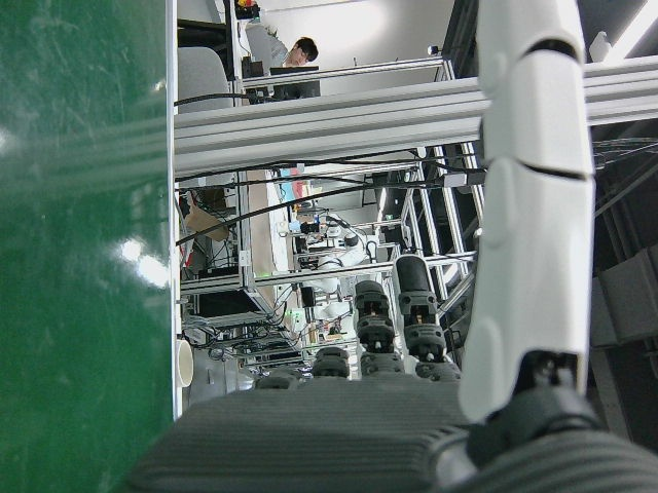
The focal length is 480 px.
Depth of pixel column 543, row 194 from the viewer in inches? -> Around 2.6 in.
Pixel column 97, row 440 vs pixel column 494, row 265, which is nearer the lens? -> Pixel column 494, row 265.
How far from the camera would you say pixel column 550, row 452 is in inches? -> Around 2.3 in.
Figure out whether pixel column 24, row 155 or pixel column 571, row 314 is nearer the camera. -> Pixel column 571, row 314.
How far is pixel column 571, row 314 to pixel column 97, row 440 in inches? -> Around 8.1 in.
what is distance of pixel column 388, row 438 to the camera
(Unit: inches) -> Around 3.1 in.
